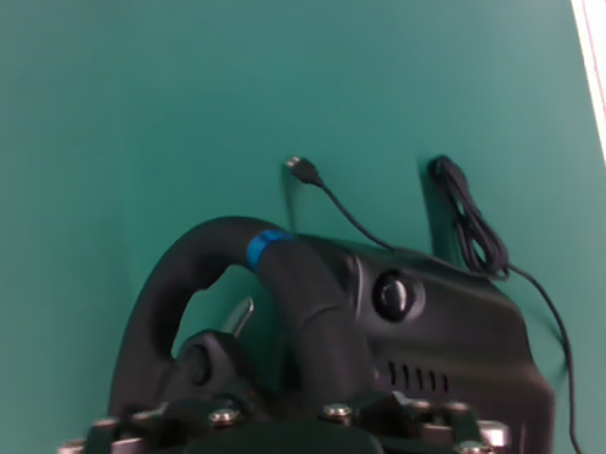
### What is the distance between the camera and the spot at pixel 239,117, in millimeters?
544mm.

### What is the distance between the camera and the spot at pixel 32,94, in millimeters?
548mm.

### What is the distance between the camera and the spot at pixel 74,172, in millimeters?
544mm.

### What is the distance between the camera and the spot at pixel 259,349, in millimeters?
511mm.

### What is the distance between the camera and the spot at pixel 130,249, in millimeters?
539mm.

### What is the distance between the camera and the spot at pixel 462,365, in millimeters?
420mm.

